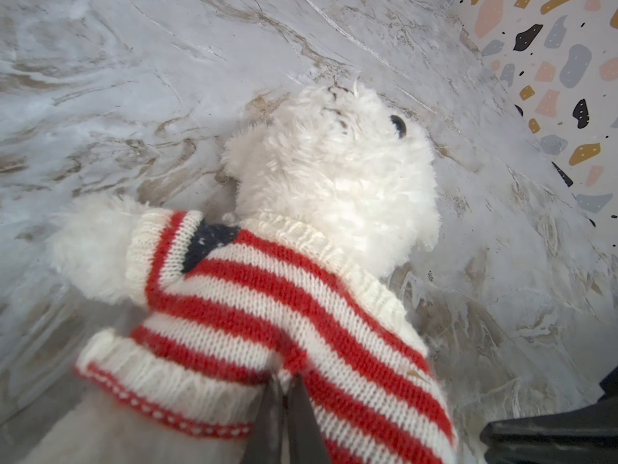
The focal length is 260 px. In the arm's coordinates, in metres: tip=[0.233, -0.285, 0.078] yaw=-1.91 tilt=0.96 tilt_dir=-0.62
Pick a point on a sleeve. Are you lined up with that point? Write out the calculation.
Sleeve: at (175, 240)
Spot straight below the gripper: (236, 387)
Gap right in the image ~ -0.043 m
Gap up in the image ~ 0.053 m
Image right, in the arm's axes = (cos(yaw), sin(yaw)) = (cos(-1.91), sin(-1.91)) = (-0.333, -0.943)
Image up, in the arm's axes = (-sin(yaw), cos(yaw)) = (0.943, -0.333)
Move = gap right * image right + gap up * image up = -0.043 * (-0.333, -0.943) + 0.053 * (0.943, -0.333) = (0.064, 0.023) m
New position = tip + move = (0.233, -0.285) + (0.064, 0.023) = (0.297, -0.262) m
Distance to move = sqrt(0.064**2 + 0.023**2) = 0.068 m
Lined up (within 0.02 m)? 0.068 >= 0.02, so no
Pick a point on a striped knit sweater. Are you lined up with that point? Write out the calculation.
Striped knit sweater: at (261, 303)
Spot straight below the gripper: (236, 387)
Gap right in the image ~ -0.012 m (as if seen from straight overhead; perspective puts the point's pixel right of the landing spot)
Gap up in the image ~ 0.027 m
Image right, in the arm's axes = (cos(yaw), sin(yaw)) = (cos(-1.91), sin(-1.91)) = (-0.333, -0.943)
Image up, in the arm's axes = (-sin(yaw), cos(yaw)) = (0.943, -0.333)
Move = gap right * image right + gap up * image up = -0.012 * (-0.333, -0.943) + 0.027 * (0.943, -0.333) = (0.029, 0.002) m
New position = tip + move = (0.233, -0.285) + (0.029, 0.002) = (0.262, -0.283) m
Distance to move = sqrt(0.029**2 + 0.002**2) = 0.029 m
Lined up (within 0.02 m)? 0.029 >= 0.02, so no
